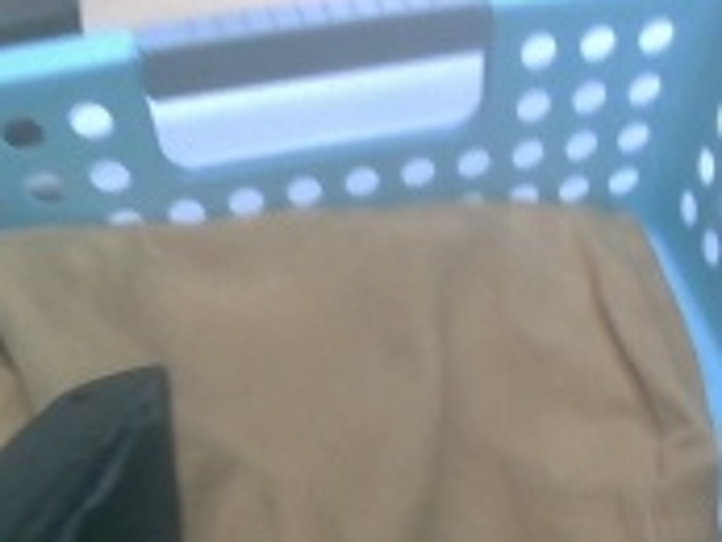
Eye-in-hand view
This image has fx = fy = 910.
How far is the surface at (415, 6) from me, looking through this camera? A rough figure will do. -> ~8 in.
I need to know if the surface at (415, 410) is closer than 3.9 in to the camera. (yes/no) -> No.
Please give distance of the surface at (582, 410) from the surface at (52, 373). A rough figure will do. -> ~5 in.
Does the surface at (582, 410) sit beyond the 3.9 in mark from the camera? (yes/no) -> Yes.
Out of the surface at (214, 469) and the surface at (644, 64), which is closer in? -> The surface at (214, 469).
